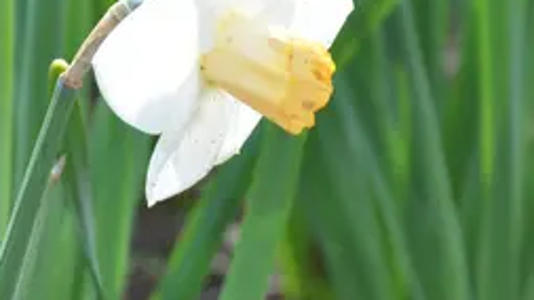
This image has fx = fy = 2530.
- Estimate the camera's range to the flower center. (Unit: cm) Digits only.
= 65.4
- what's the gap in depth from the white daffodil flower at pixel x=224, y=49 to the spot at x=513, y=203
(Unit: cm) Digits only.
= 33.2
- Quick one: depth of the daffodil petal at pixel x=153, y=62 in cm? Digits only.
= 65.1
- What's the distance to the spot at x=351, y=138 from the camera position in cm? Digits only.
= 97.4
